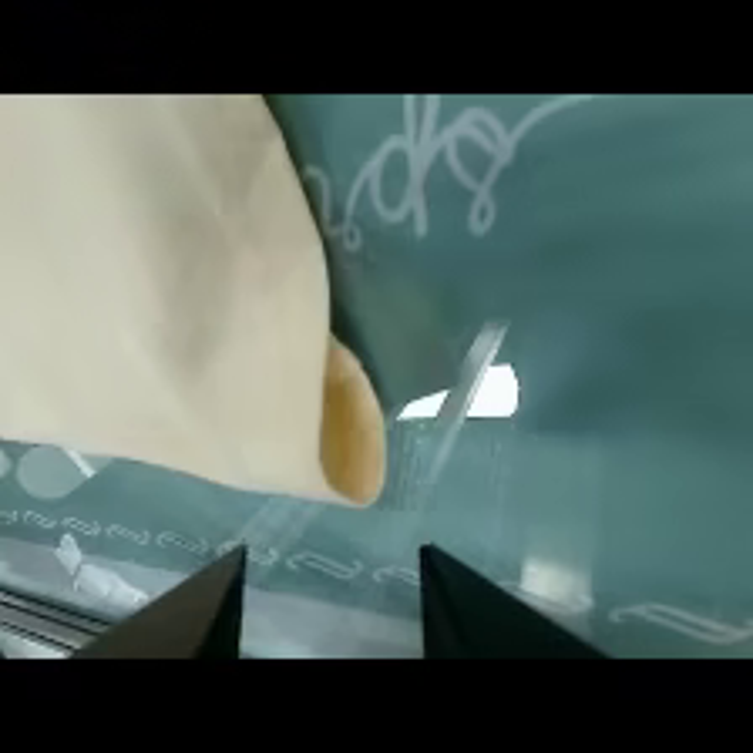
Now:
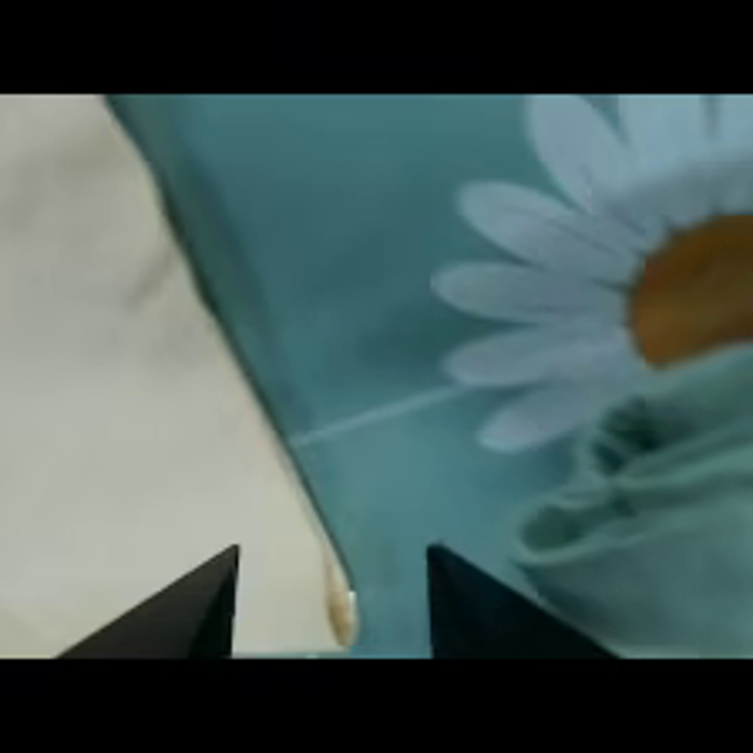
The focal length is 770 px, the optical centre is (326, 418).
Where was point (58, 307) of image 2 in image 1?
out of view
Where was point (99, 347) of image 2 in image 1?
out of view
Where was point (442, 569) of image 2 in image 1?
on the gripper
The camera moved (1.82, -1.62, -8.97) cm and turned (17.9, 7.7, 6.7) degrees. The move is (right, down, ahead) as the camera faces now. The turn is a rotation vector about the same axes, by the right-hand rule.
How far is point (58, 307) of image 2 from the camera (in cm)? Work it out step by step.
In image 1: out of view, so can't triangulate
Depth: about 24.1 cm
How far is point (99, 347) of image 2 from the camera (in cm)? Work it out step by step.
In image 1: out of view, so can't triangulate
Depth: about 24.2 cm
